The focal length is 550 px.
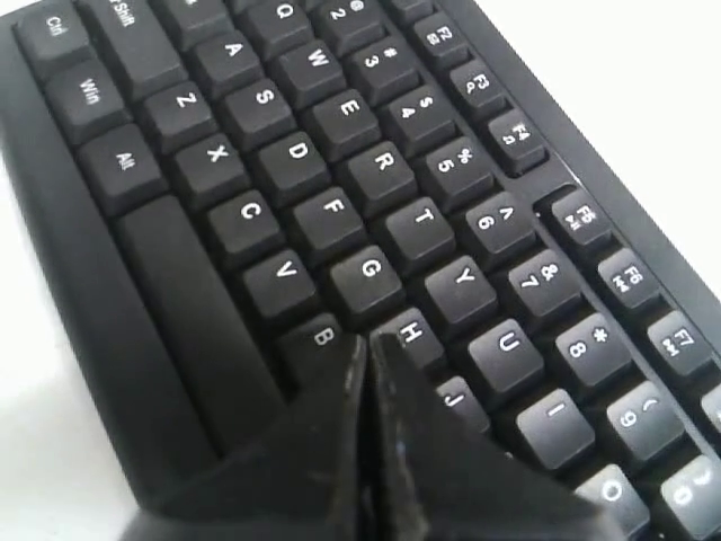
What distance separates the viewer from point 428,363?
129mm

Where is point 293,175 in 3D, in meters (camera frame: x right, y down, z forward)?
(-0.017, -0.019, 0.145)

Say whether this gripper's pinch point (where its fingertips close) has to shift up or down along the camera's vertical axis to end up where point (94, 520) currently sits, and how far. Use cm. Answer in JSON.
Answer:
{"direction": "down", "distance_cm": 3.0}

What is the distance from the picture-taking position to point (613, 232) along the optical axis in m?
0.145

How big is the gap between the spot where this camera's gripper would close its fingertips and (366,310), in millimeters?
23

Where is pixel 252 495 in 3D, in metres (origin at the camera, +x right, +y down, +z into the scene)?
(-0.011, 0.025, 0.057)

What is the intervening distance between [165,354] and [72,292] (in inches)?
1.16

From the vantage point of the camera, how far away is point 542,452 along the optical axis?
0.124 meters

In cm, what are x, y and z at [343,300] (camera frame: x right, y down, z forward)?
(-0.4, 1.3, 13.4)

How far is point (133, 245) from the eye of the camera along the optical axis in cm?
13.8

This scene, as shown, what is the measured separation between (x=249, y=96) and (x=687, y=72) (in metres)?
0.147

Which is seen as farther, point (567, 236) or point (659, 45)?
point (659, 45)

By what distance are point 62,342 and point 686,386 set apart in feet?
0.504

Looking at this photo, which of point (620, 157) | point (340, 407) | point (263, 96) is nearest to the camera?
point (340, 407)

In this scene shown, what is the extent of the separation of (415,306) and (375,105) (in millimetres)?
58

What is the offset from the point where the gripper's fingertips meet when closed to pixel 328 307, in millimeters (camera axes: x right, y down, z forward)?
(-9, -19, 15)

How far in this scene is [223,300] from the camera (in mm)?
133

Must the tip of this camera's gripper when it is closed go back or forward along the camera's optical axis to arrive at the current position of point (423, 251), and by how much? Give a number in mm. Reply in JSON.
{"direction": "forward", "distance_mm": 19}

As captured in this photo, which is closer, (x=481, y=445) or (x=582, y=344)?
(x=481, y=445)

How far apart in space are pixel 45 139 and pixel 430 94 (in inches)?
4.11

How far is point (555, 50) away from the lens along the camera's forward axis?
7.41 inches

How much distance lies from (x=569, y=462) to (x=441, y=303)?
0.045m

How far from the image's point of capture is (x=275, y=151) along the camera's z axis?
0.482ft

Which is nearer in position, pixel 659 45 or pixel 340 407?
pixel 340 407

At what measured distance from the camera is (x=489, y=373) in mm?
129

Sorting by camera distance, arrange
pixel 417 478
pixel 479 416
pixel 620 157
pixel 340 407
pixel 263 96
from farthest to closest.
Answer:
pixel 620 157
pixel 263 96
pixel 479 416
pixel 340 407
pixel 417 478

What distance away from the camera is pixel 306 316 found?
0.133 meters
